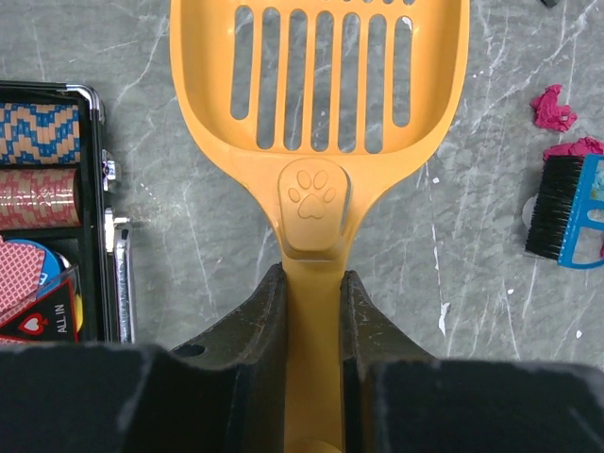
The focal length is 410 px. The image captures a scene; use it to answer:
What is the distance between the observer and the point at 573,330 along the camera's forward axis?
0.424m

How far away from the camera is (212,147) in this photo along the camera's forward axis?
13.9 cm

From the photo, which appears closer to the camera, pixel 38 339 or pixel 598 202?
pixel 38 339

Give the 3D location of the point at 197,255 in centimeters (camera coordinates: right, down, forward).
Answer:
(-8.3, 2.3, 33.6)

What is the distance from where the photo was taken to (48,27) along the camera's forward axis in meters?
0.319

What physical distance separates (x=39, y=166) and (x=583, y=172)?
43.4 cm

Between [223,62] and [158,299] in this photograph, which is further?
[158,299]

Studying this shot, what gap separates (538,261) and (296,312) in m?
0.406

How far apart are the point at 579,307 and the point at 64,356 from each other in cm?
51.9

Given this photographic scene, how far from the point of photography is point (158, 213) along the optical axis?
1.086 feet

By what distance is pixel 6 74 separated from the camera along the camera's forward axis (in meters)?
0.311

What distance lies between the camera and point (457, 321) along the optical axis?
1.279 feet

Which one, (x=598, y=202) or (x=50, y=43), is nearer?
(x=50, y=43)

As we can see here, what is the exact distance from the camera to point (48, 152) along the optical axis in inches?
10.93

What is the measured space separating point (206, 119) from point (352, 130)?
24.4 cm

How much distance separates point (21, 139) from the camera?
10.67 inches

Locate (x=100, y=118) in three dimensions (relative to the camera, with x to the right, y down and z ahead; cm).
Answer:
(-13.8, -7.4, 29.1)

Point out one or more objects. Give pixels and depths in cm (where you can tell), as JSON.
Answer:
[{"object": "orange slotted scoop", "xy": [315, 94]}, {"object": "brush", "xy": [579, 212], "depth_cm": 35.2}]
